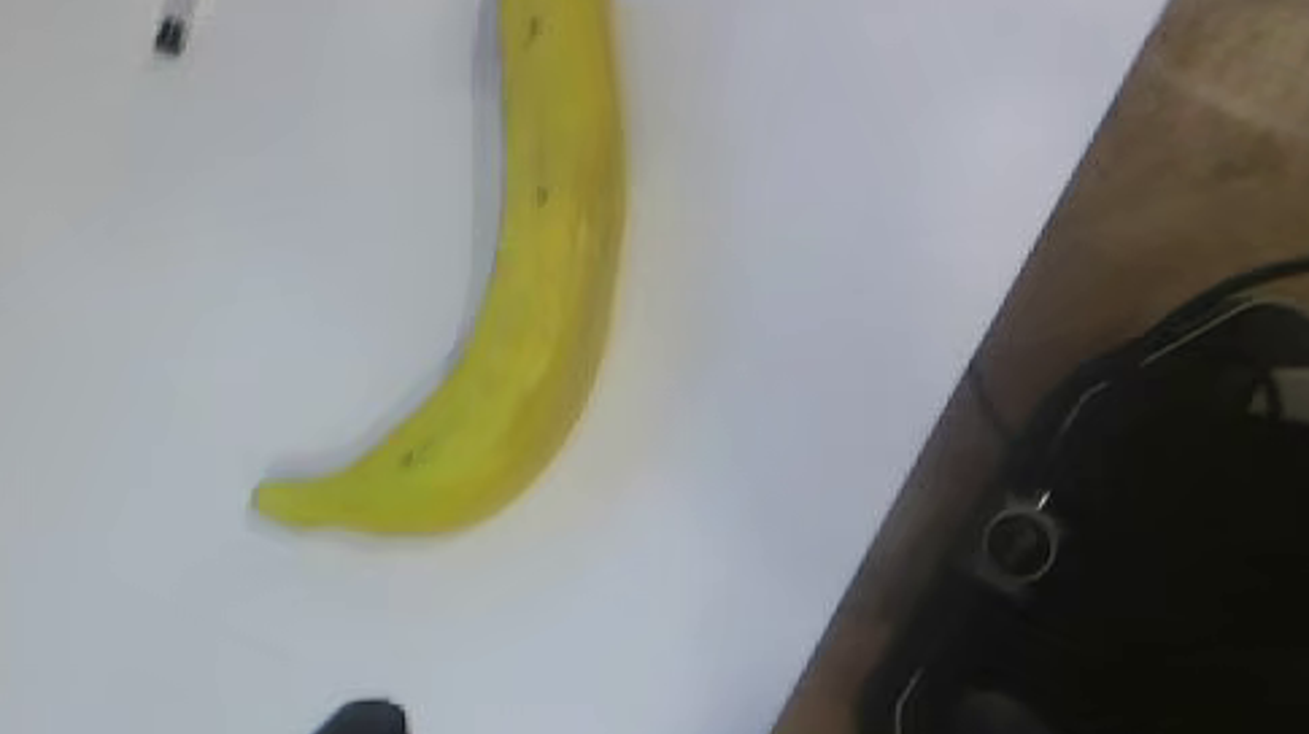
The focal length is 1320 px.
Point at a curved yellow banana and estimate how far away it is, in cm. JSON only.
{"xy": [495, 422], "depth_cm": 36.2}
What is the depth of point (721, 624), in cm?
38.5
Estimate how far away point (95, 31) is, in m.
0.429
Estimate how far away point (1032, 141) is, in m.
0.390
